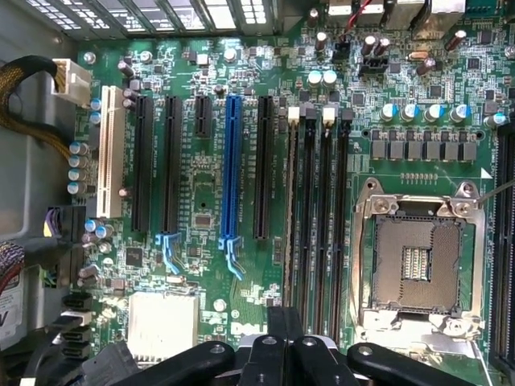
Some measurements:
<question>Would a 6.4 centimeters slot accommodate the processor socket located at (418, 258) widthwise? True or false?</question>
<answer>True.</answer>
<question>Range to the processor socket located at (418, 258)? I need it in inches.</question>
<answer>I'd estimate 7.6 inches.</answer>
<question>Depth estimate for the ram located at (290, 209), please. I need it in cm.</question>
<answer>The depth is 20.0 centimeters.</answer>
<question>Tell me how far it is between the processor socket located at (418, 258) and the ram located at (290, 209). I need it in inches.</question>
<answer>I'd say 3.3 inches.</answer>
